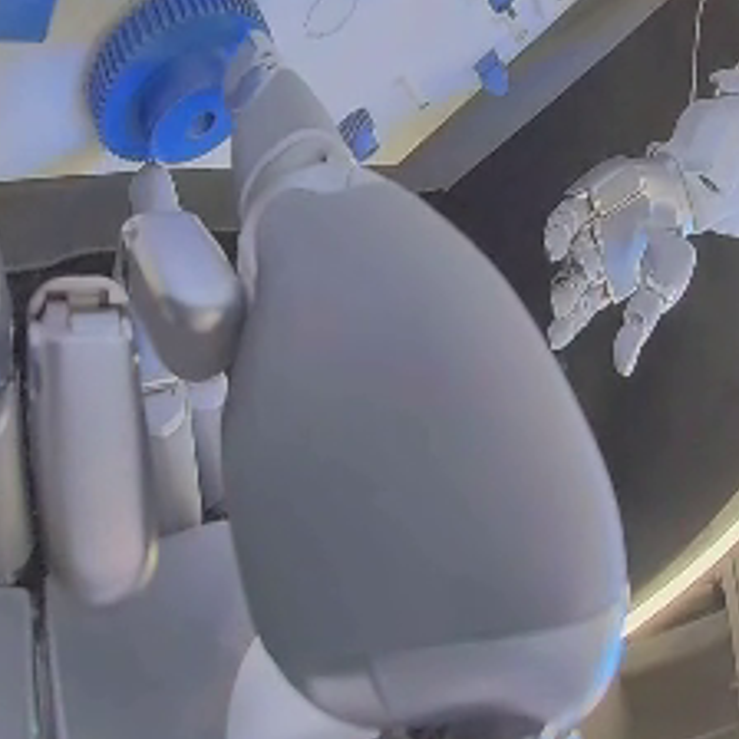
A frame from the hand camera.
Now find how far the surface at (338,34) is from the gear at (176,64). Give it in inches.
3.4 inches.
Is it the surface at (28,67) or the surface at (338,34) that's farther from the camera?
The surface at (338,34).
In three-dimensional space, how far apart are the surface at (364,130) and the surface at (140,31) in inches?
6.5 inches.
